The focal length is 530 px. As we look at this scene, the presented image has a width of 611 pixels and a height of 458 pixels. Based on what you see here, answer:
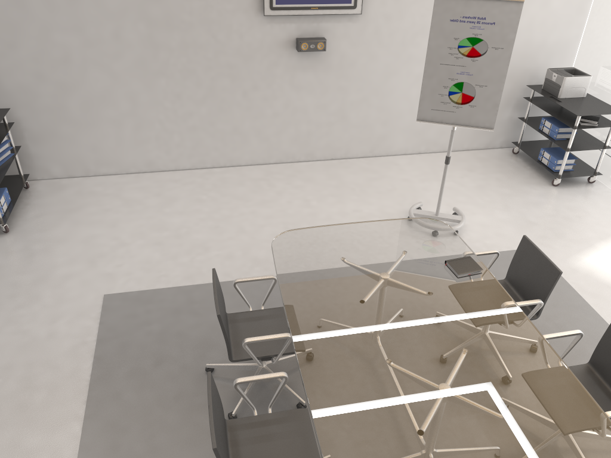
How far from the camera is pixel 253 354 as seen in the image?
9.90 ft

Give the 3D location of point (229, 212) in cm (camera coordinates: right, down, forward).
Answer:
(-76, -16, 529)

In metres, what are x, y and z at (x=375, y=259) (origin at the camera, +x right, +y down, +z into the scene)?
(0.46, 0.20, 3.47)

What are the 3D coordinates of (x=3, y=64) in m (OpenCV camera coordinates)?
(-2.88, -1.58, 5.06)

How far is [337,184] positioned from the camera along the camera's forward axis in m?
5.84

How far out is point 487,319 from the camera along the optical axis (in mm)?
3021

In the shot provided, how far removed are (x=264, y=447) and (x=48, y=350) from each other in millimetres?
1930

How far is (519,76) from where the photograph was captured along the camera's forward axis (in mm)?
6265

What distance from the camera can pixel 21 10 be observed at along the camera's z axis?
4844mm

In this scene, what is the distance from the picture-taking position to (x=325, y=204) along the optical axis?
546cm

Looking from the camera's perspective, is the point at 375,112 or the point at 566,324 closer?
the point at 566,324

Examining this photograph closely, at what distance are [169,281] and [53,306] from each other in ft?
2.91

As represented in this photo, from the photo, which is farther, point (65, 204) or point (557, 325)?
point (65, 204)

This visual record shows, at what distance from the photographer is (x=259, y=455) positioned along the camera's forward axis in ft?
8.52

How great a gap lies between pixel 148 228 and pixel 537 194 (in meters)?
4.11

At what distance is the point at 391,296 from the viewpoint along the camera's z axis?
3.17 meters

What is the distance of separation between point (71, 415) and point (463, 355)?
2.37m

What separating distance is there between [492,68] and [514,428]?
9.72 ft

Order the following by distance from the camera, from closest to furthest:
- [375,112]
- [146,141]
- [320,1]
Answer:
[320,1] → [146,141] → [375,112]

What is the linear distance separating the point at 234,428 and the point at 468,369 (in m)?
1.23

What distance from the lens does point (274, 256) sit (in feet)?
11.4

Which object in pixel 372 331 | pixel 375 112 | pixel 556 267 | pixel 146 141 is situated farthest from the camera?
pixel 375 112

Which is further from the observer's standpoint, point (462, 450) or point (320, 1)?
point (320, 1)
